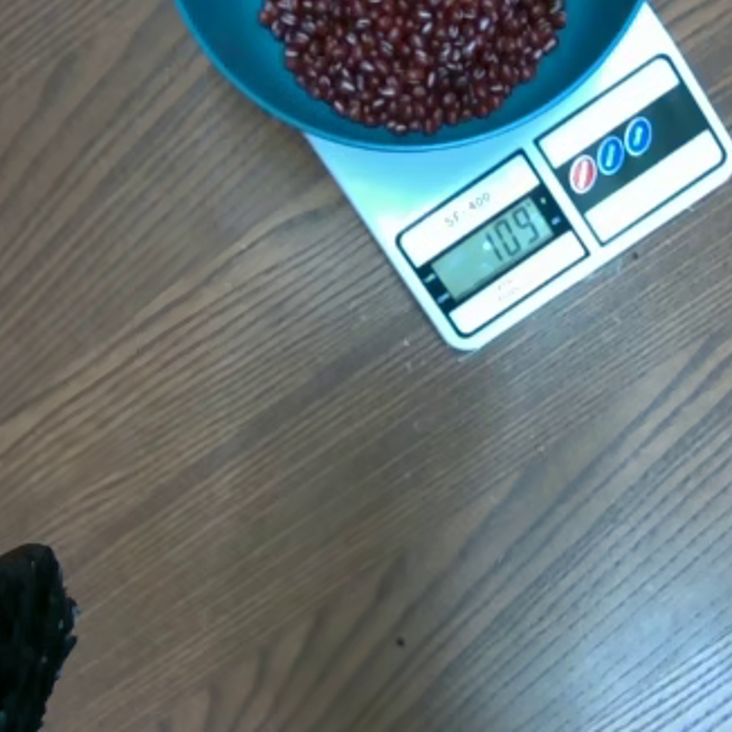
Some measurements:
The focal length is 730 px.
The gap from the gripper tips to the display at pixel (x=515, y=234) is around 24.1cm.
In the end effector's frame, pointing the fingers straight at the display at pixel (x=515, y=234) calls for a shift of 4.0cm to the right and 3.2cm down.
